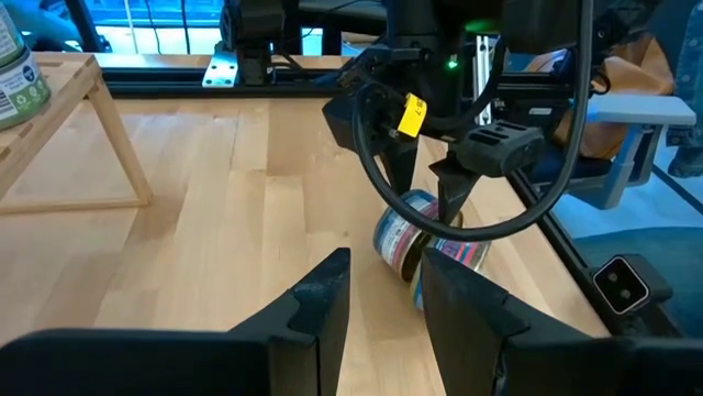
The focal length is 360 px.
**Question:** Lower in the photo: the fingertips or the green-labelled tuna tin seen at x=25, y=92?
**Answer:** The fingertips are lower in the photo.

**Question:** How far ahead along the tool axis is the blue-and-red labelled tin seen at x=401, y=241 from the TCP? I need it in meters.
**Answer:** 0.184m or so.

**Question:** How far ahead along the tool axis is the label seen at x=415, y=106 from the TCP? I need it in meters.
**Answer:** 0.143m or so.

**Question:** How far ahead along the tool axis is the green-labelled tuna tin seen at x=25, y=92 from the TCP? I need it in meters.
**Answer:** 0.131m or so.

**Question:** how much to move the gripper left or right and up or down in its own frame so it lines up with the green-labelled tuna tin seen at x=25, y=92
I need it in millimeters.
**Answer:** Aligning the claw with the green-labelled tuna tin seen at x=25, y=92 in the gripper's frame takes 215mm to the left and 44mm up.

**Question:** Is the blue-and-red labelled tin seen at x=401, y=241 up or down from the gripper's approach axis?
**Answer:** In the gripper frame, the vertical direction toward the blue-and-red labelled tin seen at x=401, y=241 is down.

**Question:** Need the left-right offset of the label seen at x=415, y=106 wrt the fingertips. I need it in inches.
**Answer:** Just about 1.1in to the right.

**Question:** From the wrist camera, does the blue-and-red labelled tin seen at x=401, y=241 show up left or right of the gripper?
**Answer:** It's right for the blue-and-red labelled tin seen at x=401, y=241.

